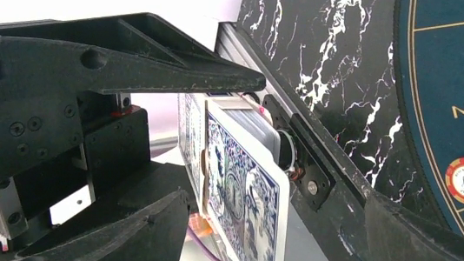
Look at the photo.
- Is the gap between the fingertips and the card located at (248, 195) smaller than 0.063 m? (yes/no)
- yes
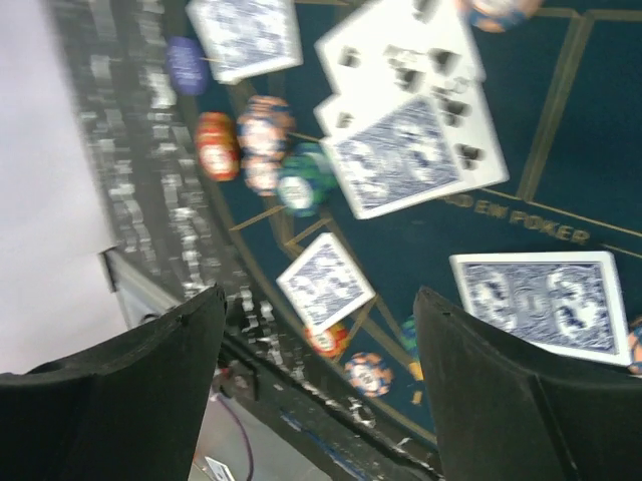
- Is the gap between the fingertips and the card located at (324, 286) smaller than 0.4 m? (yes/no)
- yes
